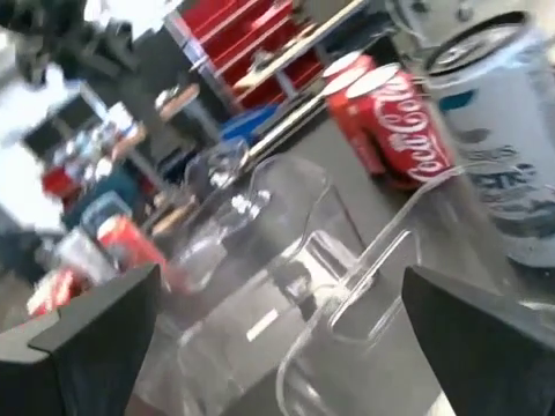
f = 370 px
> Is the red soda can seen at (355, 59) at a distance of more than 300 mm from the gripper's fingertips, in a straight line? (yes/no)
Yes.
> Taking the silver can seen at (494, 82) as the reference, is the red soda can seen at (355, 59) closer or farther from the camera's point of view?
Farther.
> Quick question: if the gripper goes left, does it move toward the silver can seen at (494, 82)? (yes/no)
No.
> For the gripper to avoid the silver can seen at (494, 82), is the correct image-space direction down or up?
Down.
